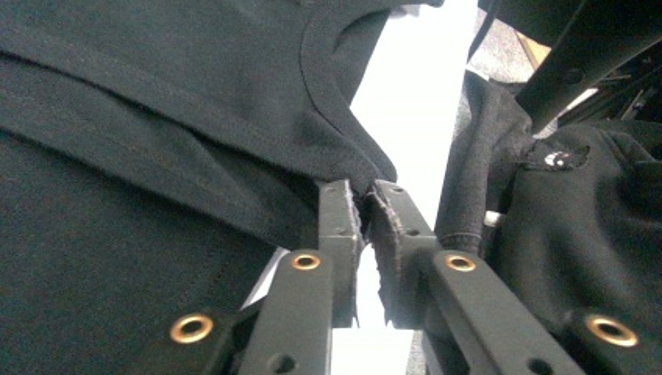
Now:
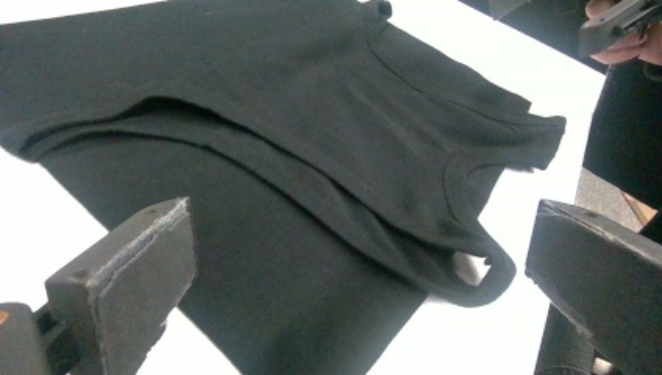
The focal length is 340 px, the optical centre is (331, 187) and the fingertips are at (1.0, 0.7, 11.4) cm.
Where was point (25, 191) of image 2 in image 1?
out of view
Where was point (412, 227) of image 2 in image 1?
[253, 141]
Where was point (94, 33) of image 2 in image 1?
out of view
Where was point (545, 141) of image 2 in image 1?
out of view
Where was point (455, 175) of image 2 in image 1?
[318, 45]
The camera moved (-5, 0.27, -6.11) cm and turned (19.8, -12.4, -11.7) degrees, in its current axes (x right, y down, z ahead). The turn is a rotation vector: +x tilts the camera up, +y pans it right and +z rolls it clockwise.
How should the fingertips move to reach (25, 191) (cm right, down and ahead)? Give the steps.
Same point in image 1: out of view, so can't triangulate
Depth: about 16.4 cm
Right of the camera = (x - centre x) * depth / focal length = (25 - 331) * 16.4 / 340 = -14.8 cm
Down from the camera = (y - centre y) * depth / focal length = (191 - 187) * 16.4 / 340 = 0.2 cm
From the fingertips = (right, down, depth) - fingertips = (-14.8, 0.2, 16.4) - (1.0, 0.7, 11.4) = (-15.8, -0.5, 5.0) cm
Is that point where the fingertips would close? no
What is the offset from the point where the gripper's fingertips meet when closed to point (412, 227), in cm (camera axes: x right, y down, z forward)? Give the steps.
Same point in image 1: (253, 141)
Lens distortion: small
Corrected for the turn = (253, 141) rotated by (-19.8, 12.4, 11.7) degrees = (326, 252)
Parallax in x = 326 - 412 = -86 px
Pixels from centre = 326 - 331 = -5 px
Depth = (focal length * move right - pixels from centre * move ahead) / parallax = (340 * (-5) - (-5) * (-6.11)) / (-86) = (-1700 - 30.55) / (-86) = -1730.55 / (-86) = 20.1 cm
Right of the camera = (x - centre x) * depth / focal length = (412 - 331) * 20.1 / 340 = 4.8 cm
Down from the camera = (y - centre y) * depth / focal length = (227 - 187) * 20.1 / 340 = 2.4 cm
From the fingertips = (right, down, depth) - fingertips = (4.8, 2.4, 20.1) - (1.0, 0.7, 11.4) = (3.8, 1.7, 8.7) cm
Is that point where the fingertips would close? no
